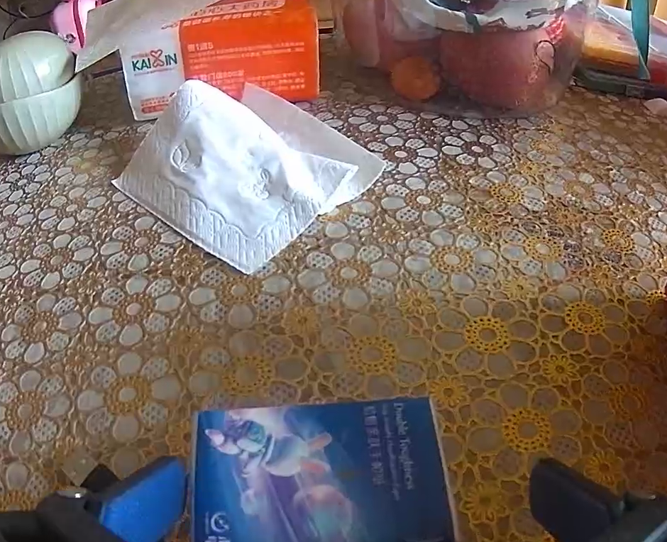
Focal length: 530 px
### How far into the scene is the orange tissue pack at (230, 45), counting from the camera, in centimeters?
30.7 centimeters.

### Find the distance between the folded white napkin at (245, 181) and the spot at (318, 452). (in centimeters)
16.3 centimeters.

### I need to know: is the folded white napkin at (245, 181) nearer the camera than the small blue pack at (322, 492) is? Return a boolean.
False

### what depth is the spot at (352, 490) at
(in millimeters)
133 millimeters.

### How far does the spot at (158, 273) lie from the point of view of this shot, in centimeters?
23.6 centimeters.

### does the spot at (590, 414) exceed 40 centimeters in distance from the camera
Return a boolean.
False

